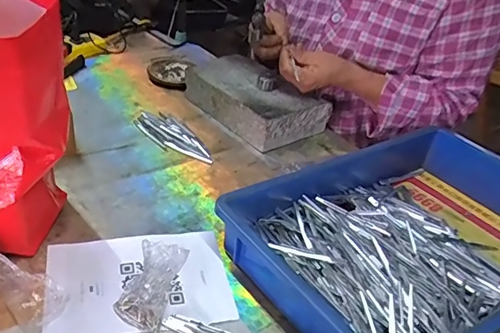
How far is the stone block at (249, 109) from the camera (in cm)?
88.8
